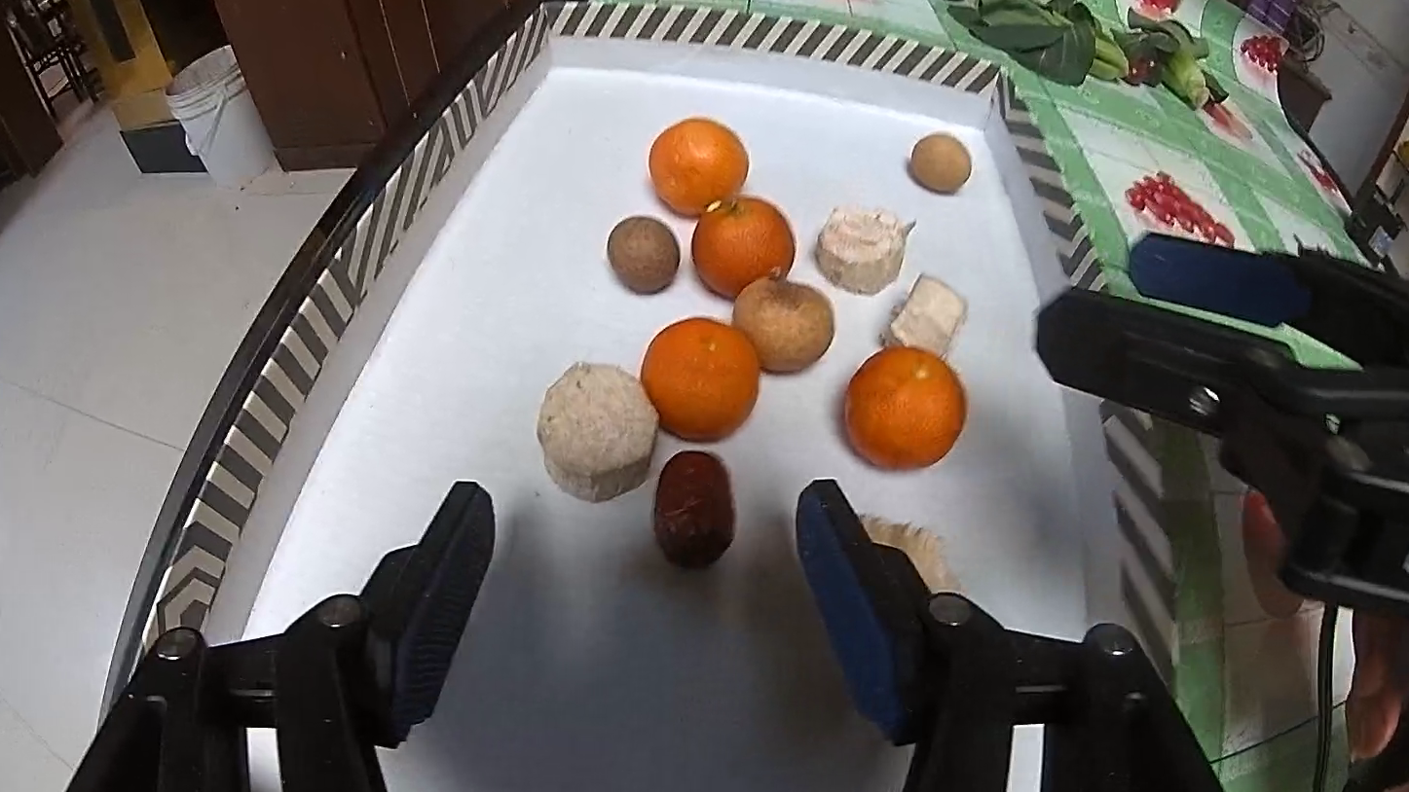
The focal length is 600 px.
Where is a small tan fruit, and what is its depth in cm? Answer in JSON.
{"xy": [789, 319], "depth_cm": 15.3}
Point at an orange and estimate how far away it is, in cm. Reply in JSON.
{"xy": [903, 394], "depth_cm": 13.4}
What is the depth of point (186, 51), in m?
1.30
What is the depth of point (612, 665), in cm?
12.1
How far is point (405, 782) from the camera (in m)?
0.10
